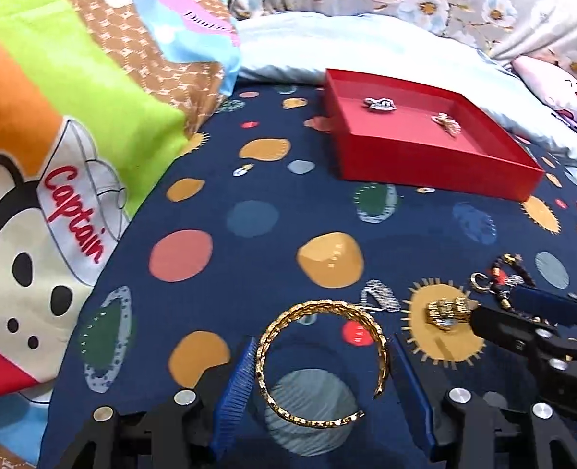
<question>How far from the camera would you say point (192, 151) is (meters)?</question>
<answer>Roughly 0.306 meters</answer>
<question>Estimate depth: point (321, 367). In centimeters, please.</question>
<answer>Roughly 15.0 centimeters</answer>
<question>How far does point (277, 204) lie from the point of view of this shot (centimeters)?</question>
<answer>Roughly 24.2 centimeters</answer>
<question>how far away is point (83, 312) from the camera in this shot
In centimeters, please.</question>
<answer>Roughly 16.6 centimeters</answer>
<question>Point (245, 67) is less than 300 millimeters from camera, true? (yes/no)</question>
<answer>No</answer>
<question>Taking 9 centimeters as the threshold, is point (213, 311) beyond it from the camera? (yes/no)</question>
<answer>Yes</answer>
